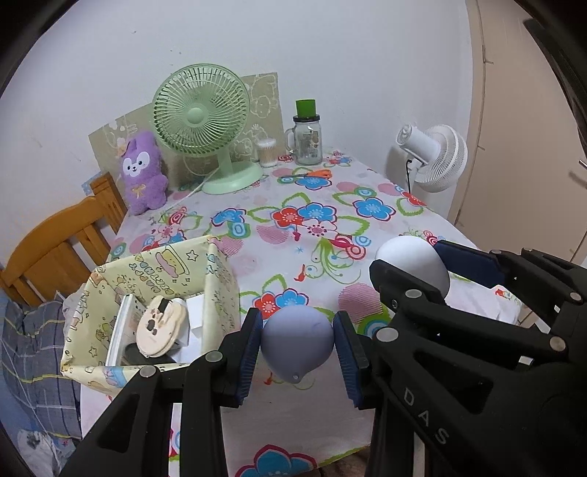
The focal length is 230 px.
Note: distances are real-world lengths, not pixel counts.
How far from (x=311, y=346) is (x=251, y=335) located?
0.031 m

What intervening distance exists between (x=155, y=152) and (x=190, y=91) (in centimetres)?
23.3

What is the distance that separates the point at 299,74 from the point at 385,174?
1.850 feet

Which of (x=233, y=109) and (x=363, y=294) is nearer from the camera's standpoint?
(x=363, y=294)

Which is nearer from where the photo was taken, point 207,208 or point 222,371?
point 222,371

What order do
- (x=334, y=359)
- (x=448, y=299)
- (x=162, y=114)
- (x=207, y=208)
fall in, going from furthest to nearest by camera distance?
(x=207, y=208), (x=162, y=114), (x=448, y=299), (x=334, y=359)

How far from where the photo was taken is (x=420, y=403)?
40mm

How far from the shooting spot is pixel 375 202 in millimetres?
431

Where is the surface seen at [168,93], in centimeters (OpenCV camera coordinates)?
(-25.2, -32.5, 30.6)

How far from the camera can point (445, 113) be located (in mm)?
753

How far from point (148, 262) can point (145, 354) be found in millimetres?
110

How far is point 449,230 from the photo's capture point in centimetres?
35.0

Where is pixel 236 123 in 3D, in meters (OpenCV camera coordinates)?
(-0.124, -0.274, 0.397)

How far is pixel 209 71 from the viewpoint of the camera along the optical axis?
0.987 feet

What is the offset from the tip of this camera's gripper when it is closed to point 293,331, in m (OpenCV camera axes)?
(-0.001, 0.003, -0.020)

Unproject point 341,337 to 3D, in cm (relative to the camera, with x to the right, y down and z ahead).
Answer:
(2.0, 3.5, 9.3)

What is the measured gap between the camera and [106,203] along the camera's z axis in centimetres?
49.0

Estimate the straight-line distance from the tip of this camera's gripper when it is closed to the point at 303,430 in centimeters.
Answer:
13.6

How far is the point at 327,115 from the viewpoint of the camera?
2.107ft

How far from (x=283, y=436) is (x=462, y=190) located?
1.438m

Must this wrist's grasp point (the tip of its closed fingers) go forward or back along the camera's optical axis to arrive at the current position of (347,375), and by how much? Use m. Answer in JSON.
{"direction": "back", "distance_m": 0.055}

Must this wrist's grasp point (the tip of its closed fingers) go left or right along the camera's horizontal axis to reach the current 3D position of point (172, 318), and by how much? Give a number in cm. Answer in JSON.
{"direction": "left", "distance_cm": 13.6}

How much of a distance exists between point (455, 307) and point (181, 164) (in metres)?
0.735

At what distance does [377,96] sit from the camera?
0.636m

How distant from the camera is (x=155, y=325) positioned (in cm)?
21.7

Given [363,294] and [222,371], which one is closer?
[222,371]

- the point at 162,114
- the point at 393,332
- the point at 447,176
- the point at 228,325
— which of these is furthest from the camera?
the point at 447,176
